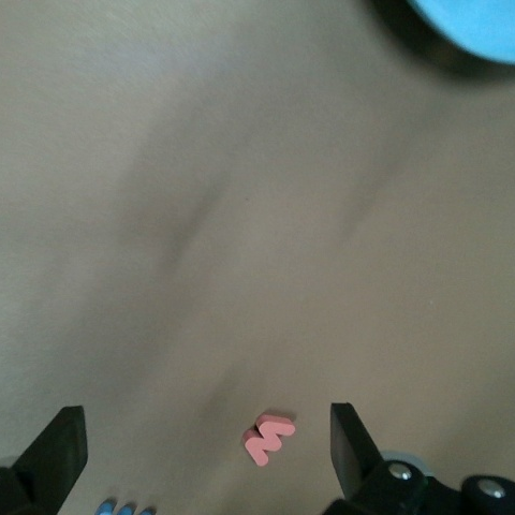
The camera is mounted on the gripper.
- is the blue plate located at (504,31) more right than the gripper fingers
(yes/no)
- yes
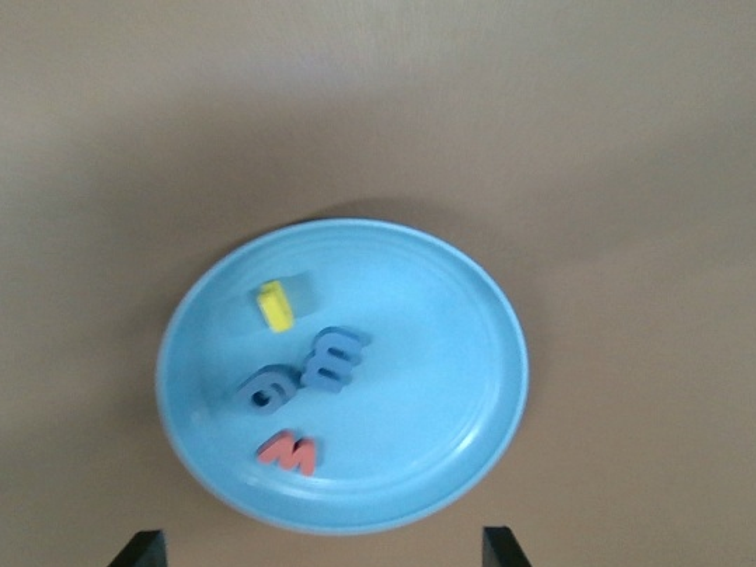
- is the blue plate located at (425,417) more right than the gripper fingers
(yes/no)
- yes
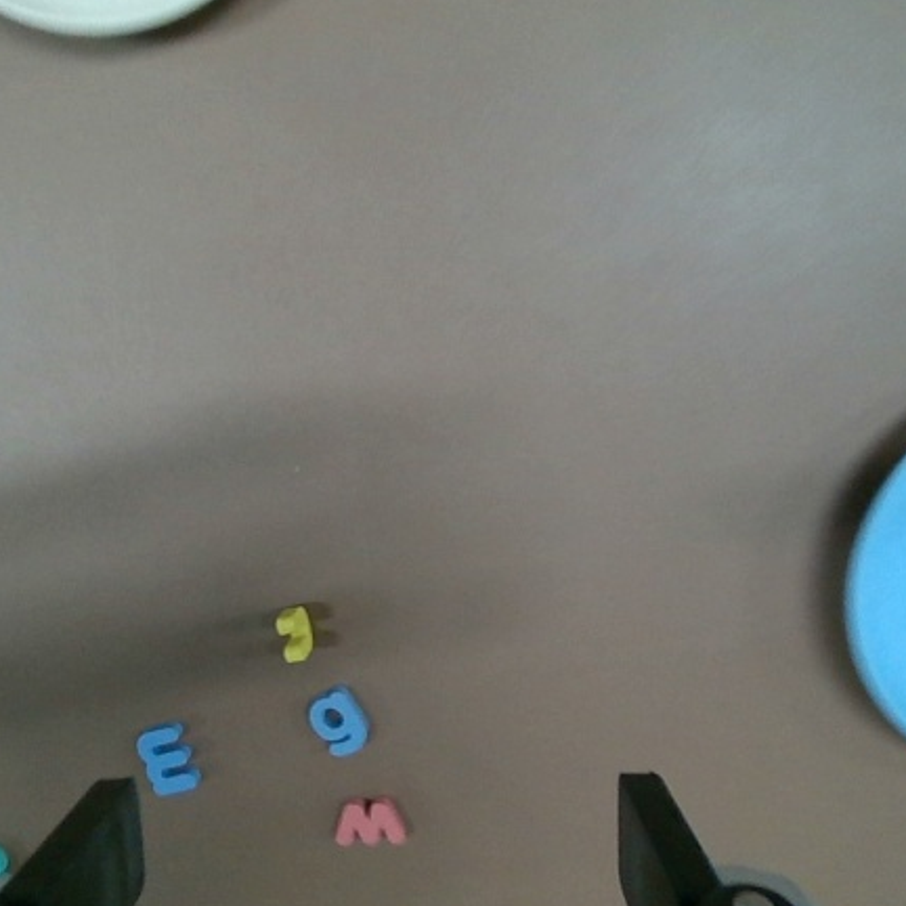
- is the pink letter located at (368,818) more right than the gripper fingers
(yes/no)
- no
